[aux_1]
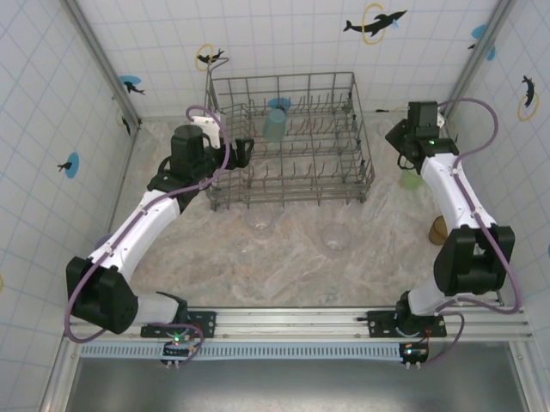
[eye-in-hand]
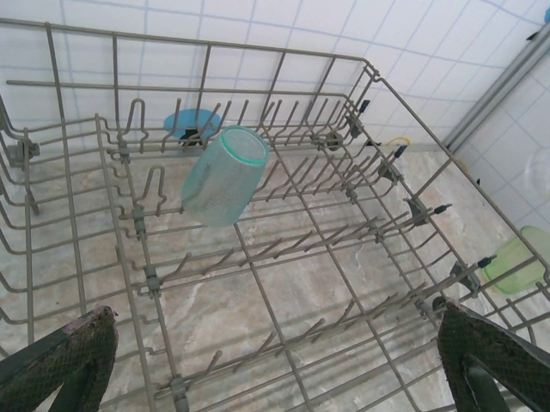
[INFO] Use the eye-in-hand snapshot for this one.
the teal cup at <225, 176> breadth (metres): 0.068
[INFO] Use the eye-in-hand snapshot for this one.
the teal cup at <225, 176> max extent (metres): 0.115
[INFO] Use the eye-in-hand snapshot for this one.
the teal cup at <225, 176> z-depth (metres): 0.336
